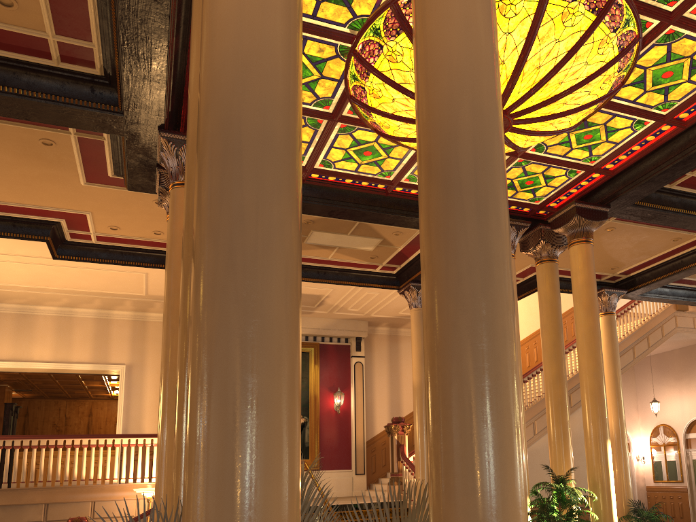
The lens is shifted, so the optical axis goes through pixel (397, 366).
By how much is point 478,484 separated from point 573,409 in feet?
44.4

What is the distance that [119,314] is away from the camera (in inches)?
578

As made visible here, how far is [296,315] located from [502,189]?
0.95m

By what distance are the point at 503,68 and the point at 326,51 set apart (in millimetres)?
1752

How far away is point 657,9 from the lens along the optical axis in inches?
212

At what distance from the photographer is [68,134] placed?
277 inches

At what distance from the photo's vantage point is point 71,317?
46.8 feet

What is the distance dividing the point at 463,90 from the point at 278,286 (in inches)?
42.7

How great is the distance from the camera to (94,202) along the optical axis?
343 inches

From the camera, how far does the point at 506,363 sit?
2084mm

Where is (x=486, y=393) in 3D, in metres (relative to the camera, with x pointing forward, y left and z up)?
(2.03, -0.32, -0.09)

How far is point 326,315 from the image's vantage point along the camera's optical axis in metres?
15.8

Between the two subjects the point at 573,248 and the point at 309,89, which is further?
the point at 573,248

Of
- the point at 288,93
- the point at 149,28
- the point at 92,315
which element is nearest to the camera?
the point at 288,93

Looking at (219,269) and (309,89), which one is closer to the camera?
(219,269)

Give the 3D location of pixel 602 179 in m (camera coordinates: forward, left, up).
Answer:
(8.53, -2.96, 2.70)

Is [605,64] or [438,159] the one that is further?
[605,64]

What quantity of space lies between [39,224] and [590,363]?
870 centimetres

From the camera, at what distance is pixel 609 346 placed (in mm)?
12852

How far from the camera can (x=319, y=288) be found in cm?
1345

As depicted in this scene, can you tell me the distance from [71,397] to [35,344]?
482 centimetres

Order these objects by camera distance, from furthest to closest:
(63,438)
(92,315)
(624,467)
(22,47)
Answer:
1. (92,315)
2. (624,467)
3. (63,438)
4. (22,47)

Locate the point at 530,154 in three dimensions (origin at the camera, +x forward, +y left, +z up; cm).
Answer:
(781, -176, 280)
